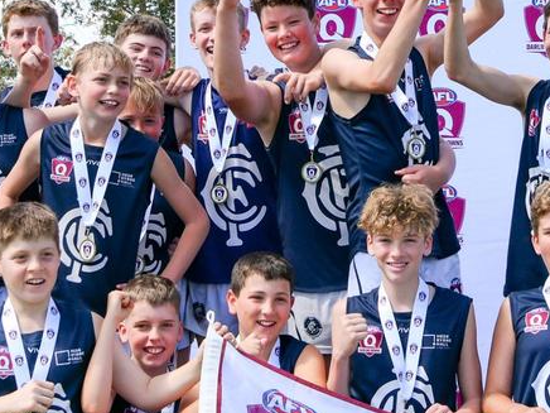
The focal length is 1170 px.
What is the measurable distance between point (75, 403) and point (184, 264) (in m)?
1.07

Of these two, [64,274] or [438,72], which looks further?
[438,72]

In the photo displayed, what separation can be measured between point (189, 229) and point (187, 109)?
0.85 m

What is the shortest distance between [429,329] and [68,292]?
1626mm

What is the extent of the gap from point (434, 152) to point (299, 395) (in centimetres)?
144

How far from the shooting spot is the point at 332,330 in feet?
15.8

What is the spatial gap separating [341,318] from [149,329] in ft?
2.55

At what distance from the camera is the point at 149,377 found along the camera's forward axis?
4599mm

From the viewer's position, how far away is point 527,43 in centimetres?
714

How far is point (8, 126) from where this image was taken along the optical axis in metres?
5.49

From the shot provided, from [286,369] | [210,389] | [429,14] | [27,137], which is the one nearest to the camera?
[210,389]

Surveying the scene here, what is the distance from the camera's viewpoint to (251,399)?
3932mm

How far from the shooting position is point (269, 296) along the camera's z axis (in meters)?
4.42

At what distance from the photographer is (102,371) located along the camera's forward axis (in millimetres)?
4255

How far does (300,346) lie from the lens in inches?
186

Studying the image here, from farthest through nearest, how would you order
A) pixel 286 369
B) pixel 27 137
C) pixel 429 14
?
pixel 429 14
pixel 27 137
pixel 286 369

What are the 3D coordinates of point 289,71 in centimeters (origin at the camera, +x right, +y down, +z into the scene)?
(7, -61, 528)

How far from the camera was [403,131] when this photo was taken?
490cm

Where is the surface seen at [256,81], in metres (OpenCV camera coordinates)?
(-0.08, -0.56, 5.24)

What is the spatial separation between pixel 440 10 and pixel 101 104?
2.66 m

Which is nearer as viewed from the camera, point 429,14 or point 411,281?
point 411,281

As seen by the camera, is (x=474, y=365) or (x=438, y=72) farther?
(x=438, y=72)

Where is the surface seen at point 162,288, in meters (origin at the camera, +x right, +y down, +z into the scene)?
(-0.44, 0.32, 4.62)
